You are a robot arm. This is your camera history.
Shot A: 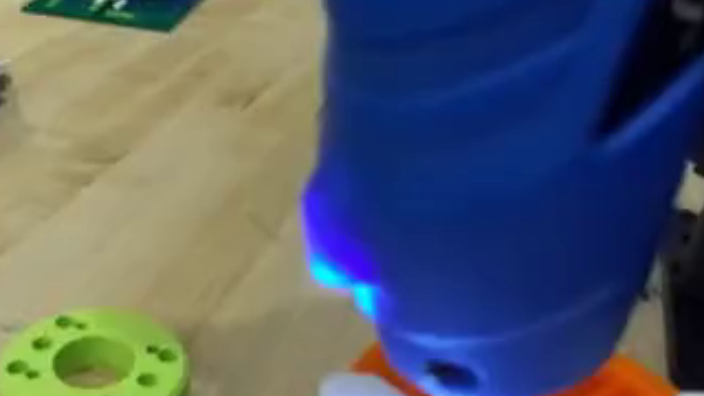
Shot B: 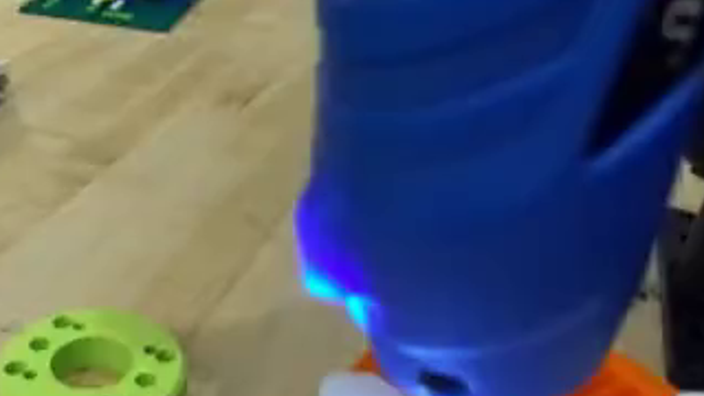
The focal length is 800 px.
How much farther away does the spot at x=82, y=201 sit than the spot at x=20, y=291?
From the camera, the spot at x=82, y=201 is more distant than the spot at x=20, y=291 by 9.2 cm.
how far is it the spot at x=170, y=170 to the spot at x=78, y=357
As the crow flies, the spot at x=170, y=170 to the spot at x=78, y=357 is 22.5 cm.
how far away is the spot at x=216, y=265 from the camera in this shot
The estimated depth of the spot at x=216, y=265 from the camera is 48.1 cm.
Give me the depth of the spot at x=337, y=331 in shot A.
The z-distance from the camera to the spot at x=337, y=331 in shot A is 44.1 cm.
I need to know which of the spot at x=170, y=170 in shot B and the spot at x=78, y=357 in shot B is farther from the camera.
From the camera's viewpoint, the farther of the spot at x=170, y=170 in shot B and the spot at x=78, y=357 in shot B is the spot at x=170, y=170 in shot B.
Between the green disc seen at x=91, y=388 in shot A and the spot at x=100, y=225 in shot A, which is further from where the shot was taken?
Of the spot at x=100, y=225 in shot A and the green disc seen at x=91, y=388 in shot A, the one sitting further away is the spot at x=100, y=225 in shot A.
